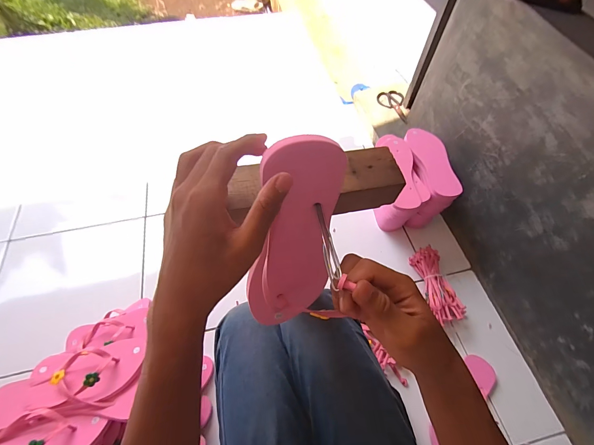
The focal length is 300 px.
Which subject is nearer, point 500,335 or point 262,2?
point 500,335

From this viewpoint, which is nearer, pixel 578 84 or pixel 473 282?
pixel 578 84

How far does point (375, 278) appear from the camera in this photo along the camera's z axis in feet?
0.79

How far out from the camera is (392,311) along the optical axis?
9.16 inches

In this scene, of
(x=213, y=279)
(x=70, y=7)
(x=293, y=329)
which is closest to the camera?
(x=213, y=279)

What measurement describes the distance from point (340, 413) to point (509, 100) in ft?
2.35

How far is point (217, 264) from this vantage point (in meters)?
0.21

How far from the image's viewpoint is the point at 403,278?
0.25m

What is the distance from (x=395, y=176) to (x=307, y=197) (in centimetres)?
10.2

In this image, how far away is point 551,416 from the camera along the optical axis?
2.159ft

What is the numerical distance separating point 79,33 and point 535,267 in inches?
110.46

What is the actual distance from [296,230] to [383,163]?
0.395 feet

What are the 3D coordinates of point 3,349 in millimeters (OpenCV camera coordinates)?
(-751, 326, 763)

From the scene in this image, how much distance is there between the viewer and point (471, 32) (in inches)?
28.80

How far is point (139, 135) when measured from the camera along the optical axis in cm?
210.2

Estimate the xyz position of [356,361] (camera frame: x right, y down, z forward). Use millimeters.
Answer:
(87, 204, 438)

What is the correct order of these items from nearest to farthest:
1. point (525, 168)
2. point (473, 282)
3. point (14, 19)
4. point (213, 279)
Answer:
point (213, 279)
point (525, 168)
point (473, 282)
point (14, 19)

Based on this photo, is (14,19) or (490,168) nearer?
(490,168)

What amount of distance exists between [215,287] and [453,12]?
3.102 feet

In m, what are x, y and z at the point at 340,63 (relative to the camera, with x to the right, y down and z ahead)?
(0.222, -0.817, 1.527)

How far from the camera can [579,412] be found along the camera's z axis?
2.003 feet

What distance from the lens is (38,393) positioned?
1.673 ft

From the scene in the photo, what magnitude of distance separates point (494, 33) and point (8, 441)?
1.19 metres
